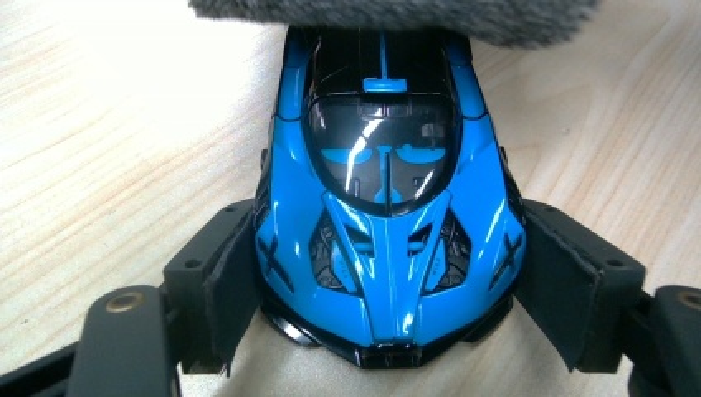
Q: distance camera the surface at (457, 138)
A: approximately 8.7 cm
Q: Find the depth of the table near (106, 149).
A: approximately 12.7 cm
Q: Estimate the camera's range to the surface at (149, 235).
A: approximately 11.1 cm
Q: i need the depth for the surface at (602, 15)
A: approximately 16.9 cm
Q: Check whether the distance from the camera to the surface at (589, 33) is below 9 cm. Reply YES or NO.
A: NO
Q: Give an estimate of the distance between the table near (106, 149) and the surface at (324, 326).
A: approximately 10.5 cm
